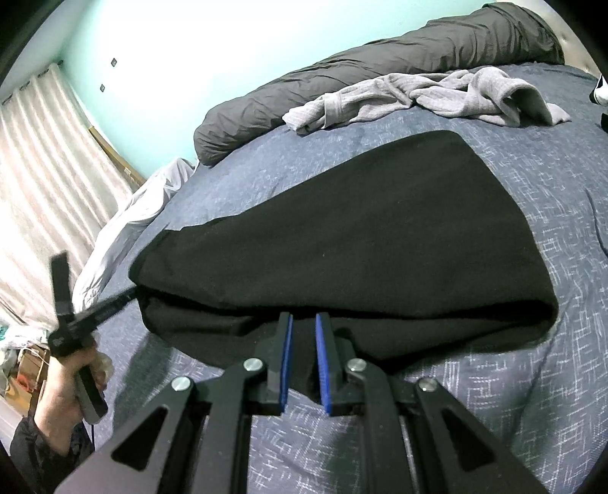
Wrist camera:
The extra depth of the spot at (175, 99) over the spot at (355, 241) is 87.0 cm.
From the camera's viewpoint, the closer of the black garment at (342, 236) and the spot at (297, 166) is the black garment at (342, 236).
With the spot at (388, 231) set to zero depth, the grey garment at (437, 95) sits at 16.0 cm.
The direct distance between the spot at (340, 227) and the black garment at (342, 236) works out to 0.9 cm.
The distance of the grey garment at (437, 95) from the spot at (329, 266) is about 43.5 cm.
